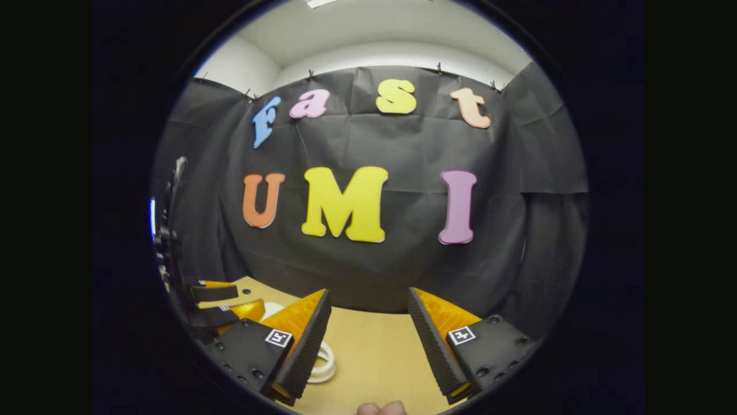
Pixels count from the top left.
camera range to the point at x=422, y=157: 28.4 inches
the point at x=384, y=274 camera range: 30.7 inches
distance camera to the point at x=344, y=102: 29.9 inches
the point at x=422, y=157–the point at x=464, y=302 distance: 30.4 inches
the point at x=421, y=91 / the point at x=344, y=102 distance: 15.6 inches
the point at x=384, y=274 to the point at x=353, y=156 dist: 23.1 inches
